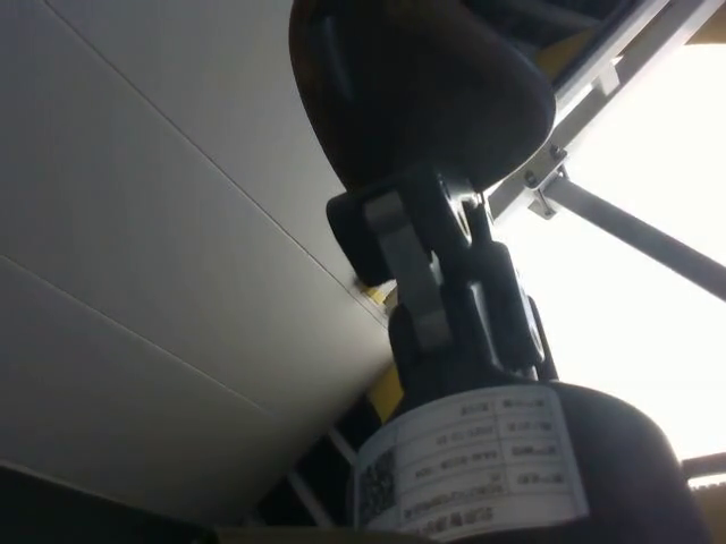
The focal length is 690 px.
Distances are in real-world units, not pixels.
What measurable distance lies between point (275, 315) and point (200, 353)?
0.728ft

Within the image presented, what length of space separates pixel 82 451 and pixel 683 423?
1.49 m

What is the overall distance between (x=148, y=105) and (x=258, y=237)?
42.9 cm

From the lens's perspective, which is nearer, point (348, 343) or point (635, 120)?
point (635, 120)

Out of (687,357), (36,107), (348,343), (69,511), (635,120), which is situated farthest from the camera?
(348,343)

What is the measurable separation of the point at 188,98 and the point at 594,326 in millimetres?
1080

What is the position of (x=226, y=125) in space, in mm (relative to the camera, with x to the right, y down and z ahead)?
(-302, -347, 1507)

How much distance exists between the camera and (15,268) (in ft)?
4.86

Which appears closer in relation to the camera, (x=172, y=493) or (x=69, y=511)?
(x=69, y=511)

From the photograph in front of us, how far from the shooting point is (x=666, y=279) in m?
1.58

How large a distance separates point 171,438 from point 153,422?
9.7cm

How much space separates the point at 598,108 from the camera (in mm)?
1622

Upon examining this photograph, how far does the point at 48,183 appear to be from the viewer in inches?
55.63

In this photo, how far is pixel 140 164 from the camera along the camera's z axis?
58.16 inches

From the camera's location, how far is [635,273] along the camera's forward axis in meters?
1.64

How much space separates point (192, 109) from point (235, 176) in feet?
0.63

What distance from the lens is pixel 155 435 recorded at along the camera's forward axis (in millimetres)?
1955

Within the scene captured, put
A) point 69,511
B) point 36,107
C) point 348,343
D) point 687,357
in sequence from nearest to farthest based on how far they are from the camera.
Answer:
point 36,107
point 687,357
point 69,511
point 348,343

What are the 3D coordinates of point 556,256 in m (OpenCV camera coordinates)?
(0.492, -0.071, 1.776)

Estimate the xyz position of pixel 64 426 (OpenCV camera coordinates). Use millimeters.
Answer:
(-767, 364, 1774)

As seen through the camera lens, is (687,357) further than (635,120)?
No

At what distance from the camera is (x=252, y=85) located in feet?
4.88

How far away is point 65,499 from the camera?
184.2 cm
